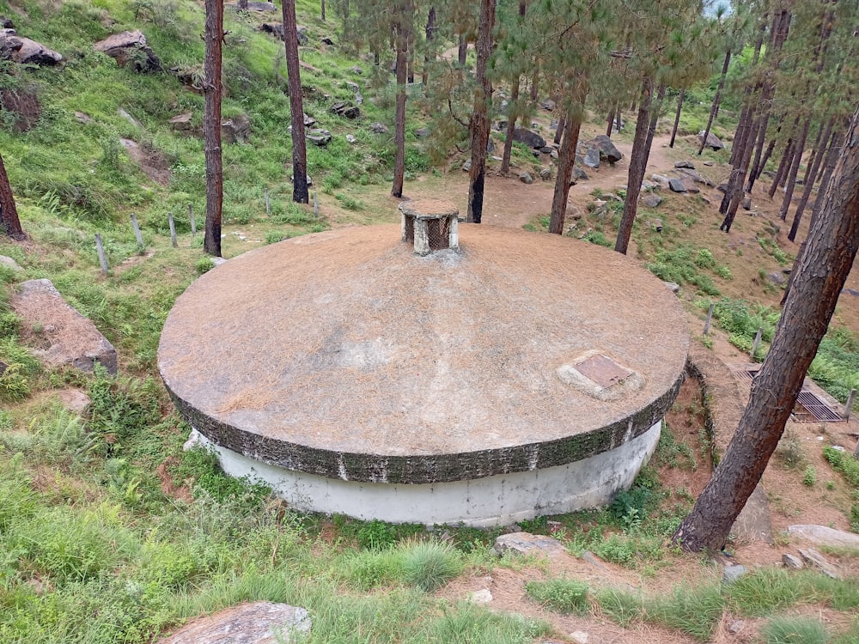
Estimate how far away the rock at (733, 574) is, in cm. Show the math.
Edge pixels: (723, 572), (747, 572)
Physical span ≈ 25.1 cm
Span in the image = 747 − 723 = 24 px
Focal length ≈ 530 px
Distance from the camera = focal length × physical span ÷ span in the image = 530 × 25.1 ÷ 24 = 554.3 cm
